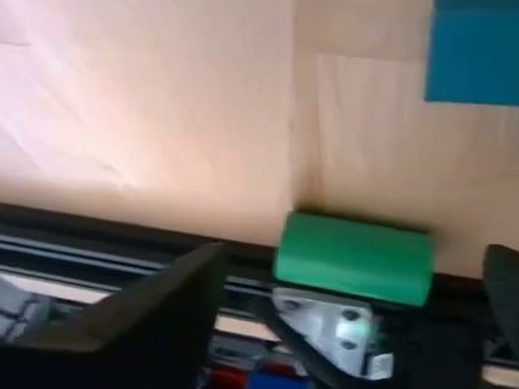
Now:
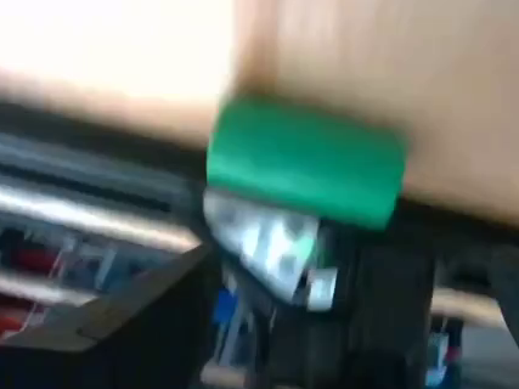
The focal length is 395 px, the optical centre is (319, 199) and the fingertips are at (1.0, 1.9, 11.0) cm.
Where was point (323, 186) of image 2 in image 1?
[370, 278]
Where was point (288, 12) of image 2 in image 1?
[327, 151]
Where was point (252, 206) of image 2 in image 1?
[315, 297]
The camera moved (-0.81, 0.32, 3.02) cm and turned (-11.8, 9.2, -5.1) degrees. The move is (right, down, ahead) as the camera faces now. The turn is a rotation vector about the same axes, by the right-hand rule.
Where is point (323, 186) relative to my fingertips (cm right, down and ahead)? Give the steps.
Match in image 1: (370, 278)
Lens distortion: small
With the camera's turn undone = (370, 278) rotated by (11.8, -9.2, 5.1) degrees = (302, 197)
Disparity in x = 302 - 323 = -21 px
Pixels from centre = 302 - 319 = -17 px
Depth = (focal length * move right - pixels from centre * move ahead) / disparity = (395 * (-0.81) - (-17) * 3.02) / (-21) = (-319.95 - (-51.34)) / (-21) = -268.61 / (-21) = 12.8 cm
Right of the camera = (x - centre x) * depth / focal length = (323 - 319) * 12.8 / 395 = 0.1 cm
Down from the camera = (y - centre y) * depth / focal length = (186 - 199) * 12.8 / 395 = -0.4 cm
From the fingertips = (right, down, depth) - fingertips = (0.1, -0.4, 12.8) - (1.0, 1.9, 11.0) = (-0.9, -2.3, 1.8) cm
Would the fingertips close on that exact spot? no
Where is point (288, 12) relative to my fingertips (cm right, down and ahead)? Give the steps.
Match in image 1: (327, 151)
Lens distortion: small
With the camera's turn undone = (327, 151) rotated by (11.8, -9.2, 5.1) degrees = (270, 62)
Disparity in y = 62 - 12 = 50 px
Pixels from centre = 62 - 199 = -137 px
Depth = (focal length * move down - pixels from centre * move ahead) / disparity = (395 * 0.32 - (-137) * 3.02) / 50 = (126.4 - (-413.74)) / 50 = 540.14 / 50 = 10.8 cm
Right of the camera = (x - centre x) * depth / focal length = (288 - 319) * 10.8 / 395 = -0.8 cm
Down from the camera = (y - centre y) * depth / focal length = (12 - 199) * 10.8 / 395 = -5.1 cm
From the fingertips = (right, down, depth) - fingertips = (-0.8, -5.1, 10.8) - (1.0, 1.9, 11.0) = (-1.8, -7.0, -0.2) cm
Would the fingertips close on that exact spot? no
